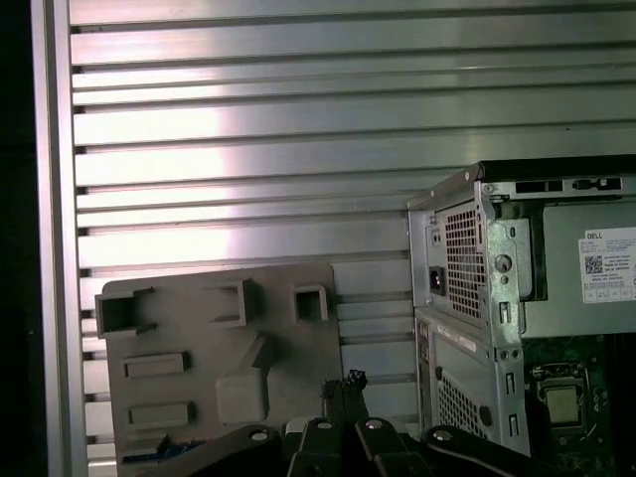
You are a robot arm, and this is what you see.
Question: If I'm looking through this camera, how far away is pixel <133, 191>? I need it in mm.
Answer: The depth is 380 millimetres.

Question: If I'm looking through this camera, how far away is pixel <247, 450>? I need it in mm.
Answer: The depth is 99 millimetres.

Question: If I'm looking through this camera, how far away is pixel <55, 256>? I need it in mm.
Answer: The depth is 376 millimetres.

Question: If I'm looking through this camera, how far away is pixel <540, 35>? I need it in mm.
Answer: The depth is 392 millimetres.

Question: If I'm looking through this camera, how far away is pixel <239, 316>? I need it in mm.
Answer: The depth is 333 millimetres.

Question: If I'm looking through this camera, how far away is pixel <514, 435>? I need it in mm.
Answer: The depth is 207 millimetres.

